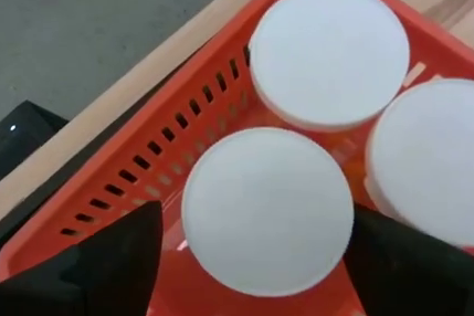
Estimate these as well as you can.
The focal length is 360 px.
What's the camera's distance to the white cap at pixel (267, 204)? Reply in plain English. Relative to the camera, the white cap at pixel (267, 204) sits at a depth of 0.091 metres.
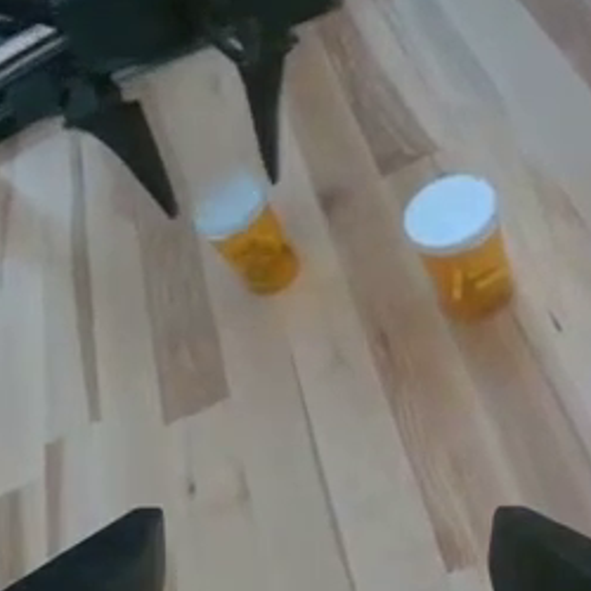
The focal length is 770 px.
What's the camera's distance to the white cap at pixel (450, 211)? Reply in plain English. Relative to the camera, the white cap at pixel (450, 211) sits at a depth of 0.368 metres.
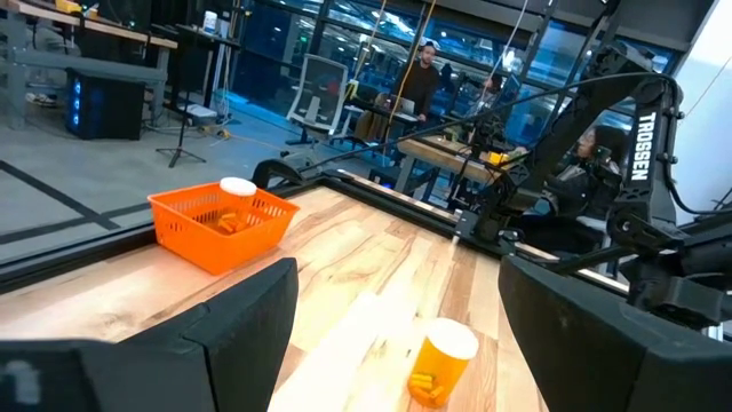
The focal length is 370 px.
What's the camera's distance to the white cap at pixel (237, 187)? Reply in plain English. Relative to the camera, the white cap at pixel (237, 187) sits at a depth of 0.473 metres.
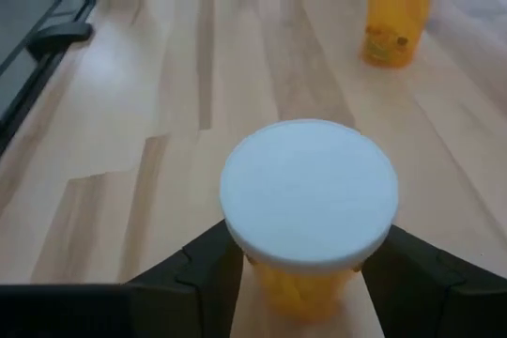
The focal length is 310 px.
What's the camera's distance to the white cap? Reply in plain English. Relative to the camera, the white cap sits at a depth of 0.073 metres.
